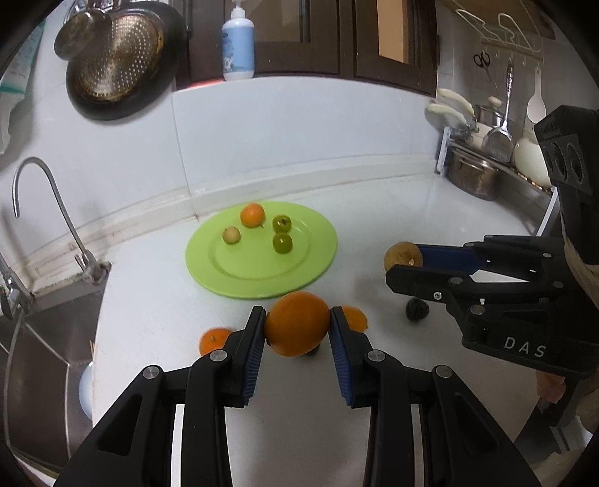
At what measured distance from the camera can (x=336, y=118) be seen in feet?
1.39

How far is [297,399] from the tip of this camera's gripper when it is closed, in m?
0.10

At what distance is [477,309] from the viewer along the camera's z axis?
0.07 meters

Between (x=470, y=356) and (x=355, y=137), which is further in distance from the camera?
(x=355, y=137)

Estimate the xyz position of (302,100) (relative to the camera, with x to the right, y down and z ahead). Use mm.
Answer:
(11, -296, 373)

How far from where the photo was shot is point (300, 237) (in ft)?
1.13

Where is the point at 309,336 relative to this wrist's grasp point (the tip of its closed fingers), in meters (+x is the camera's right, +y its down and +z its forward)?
(0.006, 0.003, -0.030)

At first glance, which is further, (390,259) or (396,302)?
(396,302)

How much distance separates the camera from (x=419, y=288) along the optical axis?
0.382 ft

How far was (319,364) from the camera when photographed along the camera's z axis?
20.2 centimetres

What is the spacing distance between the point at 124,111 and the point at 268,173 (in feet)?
1.02

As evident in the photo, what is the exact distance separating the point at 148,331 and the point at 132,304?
6.3 cm

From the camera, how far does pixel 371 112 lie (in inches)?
17.31

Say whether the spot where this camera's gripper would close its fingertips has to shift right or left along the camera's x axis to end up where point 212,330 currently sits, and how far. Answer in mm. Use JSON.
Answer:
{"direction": "left", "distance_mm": 78}

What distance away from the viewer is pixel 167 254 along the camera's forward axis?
1.094ft

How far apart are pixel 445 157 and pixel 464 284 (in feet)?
2.25

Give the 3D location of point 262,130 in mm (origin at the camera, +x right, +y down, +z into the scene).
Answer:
(-65, -231, 384)

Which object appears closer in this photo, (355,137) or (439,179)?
(355,137)

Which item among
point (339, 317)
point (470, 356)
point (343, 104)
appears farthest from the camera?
point (343, 104)

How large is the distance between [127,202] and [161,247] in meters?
0.13

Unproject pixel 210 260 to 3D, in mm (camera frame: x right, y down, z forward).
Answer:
(-118, 9, 303)

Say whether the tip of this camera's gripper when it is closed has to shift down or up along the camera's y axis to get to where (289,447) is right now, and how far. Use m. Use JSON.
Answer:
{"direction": "down", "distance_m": 0.124}

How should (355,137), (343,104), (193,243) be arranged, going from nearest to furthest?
1. (193,243)
2. (343,104)
3. (355,137)

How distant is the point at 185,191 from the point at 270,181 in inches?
6.66

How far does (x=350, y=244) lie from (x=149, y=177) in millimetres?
375

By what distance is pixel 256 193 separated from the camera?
0.45 metres

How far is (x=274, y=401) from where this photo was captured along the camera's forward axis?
17.4 centimetres
